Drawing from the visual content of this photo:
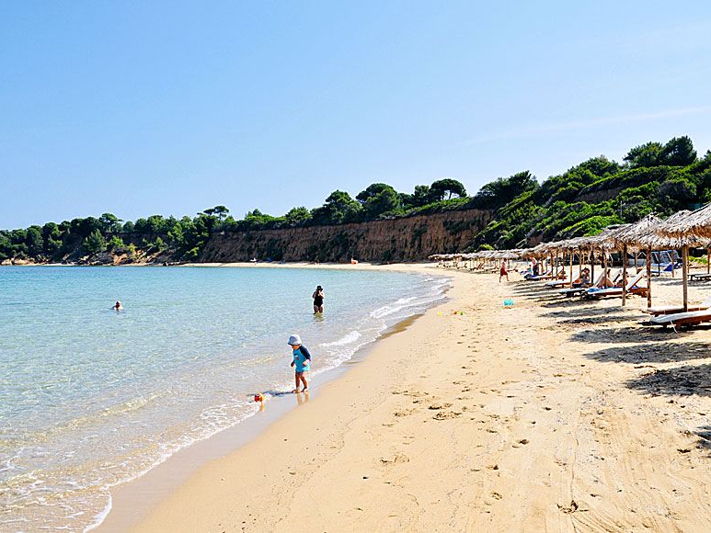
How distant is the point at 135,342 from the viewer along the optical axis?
1209 cm

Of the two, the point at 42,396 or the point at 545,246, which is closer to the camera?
the point at 42,396

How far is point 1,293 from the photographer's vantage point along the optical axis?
107 ft

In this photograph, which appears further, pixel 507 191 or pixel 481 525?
pixel 507 191

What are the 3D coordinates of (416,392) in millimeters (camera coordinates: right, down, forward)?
(771, 1607, 6469)

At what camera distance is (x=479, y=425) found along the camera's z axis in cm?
491

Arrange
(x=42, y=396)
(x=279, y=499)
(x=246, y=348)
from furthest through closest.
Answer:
(x=246, y=348)
(x=42, y=396)
(x=279, y=499)

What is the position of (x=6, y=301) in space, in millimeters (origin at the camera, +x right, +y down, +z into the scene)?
(-17704, 1802, 25970)

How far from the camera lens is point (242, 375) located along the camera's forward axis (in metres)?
8.41

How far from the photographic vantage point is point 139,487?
426cm

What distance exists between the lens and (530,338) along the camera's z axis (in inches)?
370

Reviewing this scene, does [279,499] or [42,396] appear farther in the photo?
[42,396]

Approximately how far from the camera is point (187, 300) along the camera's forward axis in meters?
24.2

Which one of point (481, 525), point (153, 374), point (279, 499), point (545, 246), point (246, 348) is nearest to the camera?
point (481, 525)

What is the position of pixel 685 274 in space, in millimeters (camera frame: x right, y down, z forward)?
(6406, 153, 9862)

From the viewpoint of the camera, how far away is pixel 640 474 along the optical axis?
3.52m

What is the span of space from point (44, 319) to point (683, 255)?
18835 mm

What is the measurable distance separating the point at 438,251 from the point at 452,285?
42817mm

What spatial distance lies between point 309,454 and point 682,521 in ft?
9.64

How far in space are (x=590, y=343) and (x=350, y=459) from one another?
5.56 m

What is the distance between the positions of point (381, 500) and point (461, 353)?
5481 millimetres

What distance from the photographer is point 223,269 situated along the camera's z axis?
257 ft

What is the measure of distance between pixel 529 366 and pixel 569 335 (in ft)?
8.43
